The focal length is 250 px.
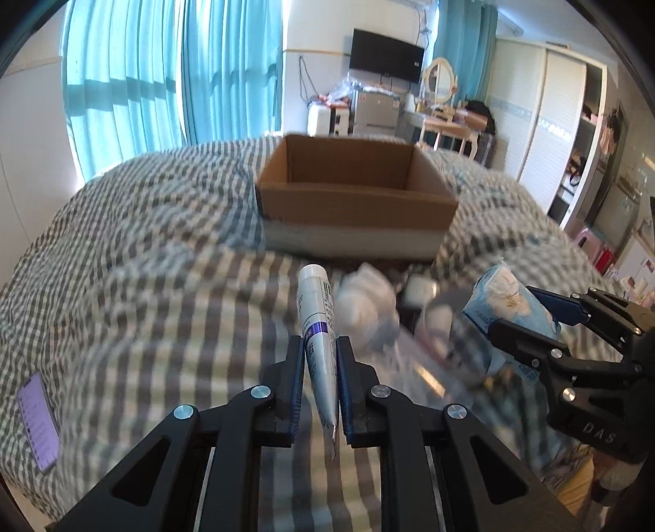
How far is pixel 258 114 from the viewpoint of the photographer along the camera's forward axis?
1.934 m

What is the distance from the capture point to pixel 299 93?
5.887 feet

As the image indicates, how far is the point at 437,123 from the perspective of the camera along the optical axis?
125.3 centimetres

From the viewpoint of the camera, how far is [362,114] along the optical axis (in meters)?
1.701

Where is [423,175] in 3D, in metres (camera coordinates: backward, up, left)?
(-0.324, 0.155, -0.155)

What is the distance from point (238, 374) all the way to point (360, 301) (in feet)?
0.310

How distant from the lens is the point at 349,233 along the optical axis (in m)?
0.268

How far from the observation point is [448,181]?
452mm

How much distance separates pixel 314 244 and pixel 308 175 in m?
0.185

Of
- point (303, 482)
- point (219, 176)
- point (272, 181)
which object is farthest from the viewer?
point (219, 176)

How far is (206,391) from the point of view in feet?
0.406

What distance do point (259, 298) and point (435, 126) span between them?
5.502 feet

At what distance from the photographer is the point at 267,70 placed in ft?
5.366

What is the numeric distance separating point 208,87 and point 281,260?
2358mm

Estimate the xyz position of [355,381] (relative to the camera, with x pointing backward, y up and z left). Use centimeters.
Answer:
(-8.6, -3.7, -1.4)

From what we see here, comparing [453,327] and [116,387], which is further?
[453,327]

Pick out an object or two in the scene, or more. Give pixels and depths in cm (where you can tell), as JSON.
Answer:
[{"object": "purple phone", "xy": [39, 422]}, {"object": "pack", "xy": [507, 299], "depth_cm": 12.1}, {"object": "white tube", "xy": [315, 311], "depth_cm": 12.6}, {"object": "open cardboard box", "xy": [352, 197], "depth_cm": 23.7}]

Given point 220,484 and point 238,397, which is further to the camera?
point 238,397
